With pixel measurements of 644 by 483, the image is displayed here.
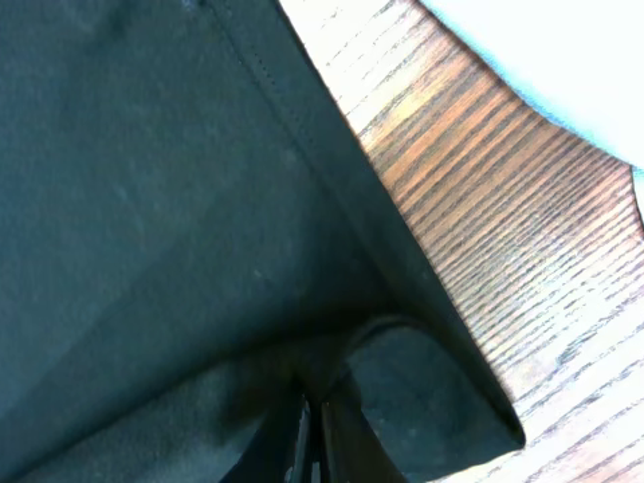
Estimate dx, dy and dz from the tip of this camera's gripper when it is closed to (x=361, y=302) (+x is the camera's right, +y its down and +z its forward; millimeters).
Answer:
(16, -12, 63)

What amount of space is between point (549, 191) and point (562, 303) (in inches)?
1.55

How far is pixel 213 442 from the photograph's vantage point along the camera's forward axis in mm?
177

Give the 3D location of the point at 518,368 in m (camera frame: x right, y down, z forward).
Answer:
(0.070, 0.045, 0.156)

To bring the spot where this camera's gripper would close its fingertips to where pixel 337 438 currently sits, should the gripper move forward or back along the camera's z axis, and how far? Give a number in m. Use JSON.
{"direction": "back", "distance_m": 0.030}

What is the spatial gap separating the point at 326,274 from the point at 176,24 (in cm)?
9.8

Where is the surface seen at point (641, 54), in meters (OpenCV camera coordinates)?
(0.087, -0.051, 0.119)

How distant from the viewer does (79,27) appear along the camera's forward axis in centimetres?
14.4

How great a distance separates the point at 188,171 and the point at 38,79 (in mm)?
63

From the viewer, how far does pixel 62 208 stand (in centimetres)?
16.2

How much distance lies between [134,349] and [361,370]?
0.297ft

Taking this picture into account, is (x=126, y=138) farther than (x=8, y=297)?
No

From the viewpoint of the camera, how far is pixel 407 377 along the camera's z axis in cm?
16.0

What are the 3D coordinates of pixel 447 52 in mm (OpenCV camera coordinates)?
(38, -57, 131)

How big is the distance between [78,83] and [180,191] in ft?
0.17

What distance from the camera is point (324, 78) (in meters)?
0.14

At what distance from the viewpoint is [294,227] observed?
0.501 ft

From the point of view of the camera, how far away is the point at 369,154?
143 millimetres

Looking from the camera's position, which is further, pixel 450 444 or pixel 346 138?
pixel 450 444

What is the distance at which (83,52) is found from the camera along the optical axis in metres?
0.15

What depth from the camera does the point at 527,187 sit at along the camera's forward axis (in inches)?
5.46

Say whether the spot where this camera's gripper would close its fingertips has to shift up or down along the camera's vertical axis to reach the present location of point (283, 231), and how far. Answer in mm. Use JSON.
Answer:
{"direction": "up", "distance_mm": 38}

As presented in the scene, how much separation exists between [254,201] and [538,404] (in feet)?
0.41

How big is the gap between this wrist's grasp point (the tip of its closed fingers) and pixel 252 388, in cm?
8.2

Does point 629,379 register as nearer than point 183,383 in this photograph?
Yes
